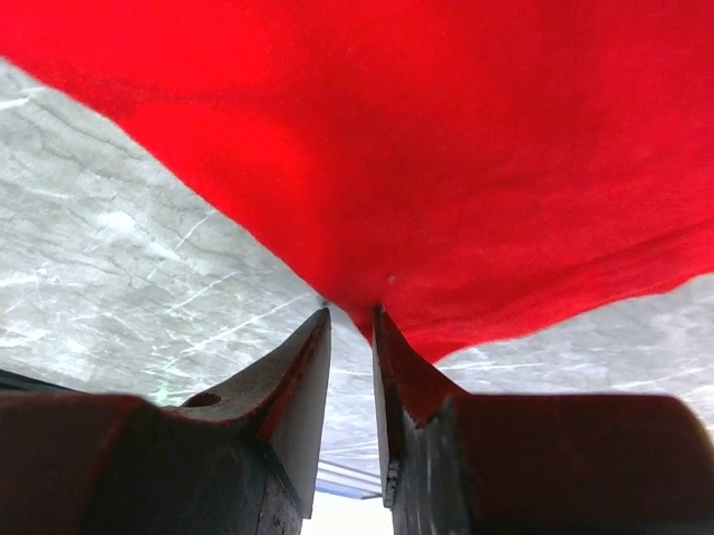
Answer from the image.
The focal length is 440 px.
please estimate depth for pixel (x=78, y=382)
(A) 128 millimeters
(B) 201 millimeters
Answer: (B)
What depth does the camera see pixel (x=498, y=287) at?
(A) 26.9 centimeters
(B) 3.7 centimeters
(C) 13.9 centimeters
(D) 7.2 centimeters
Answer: (C)
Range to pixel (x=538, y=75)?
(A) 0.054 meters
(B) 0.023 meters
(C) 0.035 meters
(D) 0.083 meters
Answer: (D)
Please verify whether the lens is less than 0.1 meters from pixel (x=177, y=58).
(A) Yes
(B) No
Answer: (A)
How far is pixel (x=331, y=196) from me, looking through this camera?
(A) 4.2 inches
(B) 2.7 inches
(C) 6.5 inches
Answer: (A)
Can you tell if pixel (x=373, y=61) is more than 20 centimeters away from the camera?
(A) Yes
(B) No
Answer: (B)
